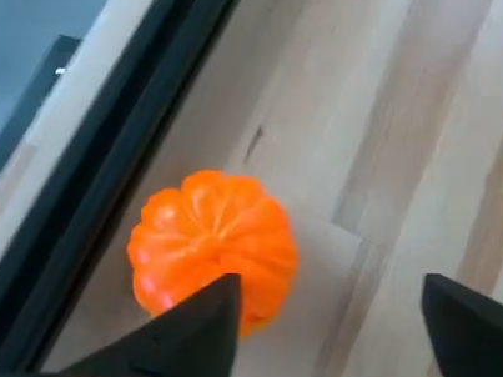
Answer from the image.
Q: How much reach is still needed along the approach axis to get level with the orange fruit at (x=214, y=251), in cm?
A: 0.5 cm
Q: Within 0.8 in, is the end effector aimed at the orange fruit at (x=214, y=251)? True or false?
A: False
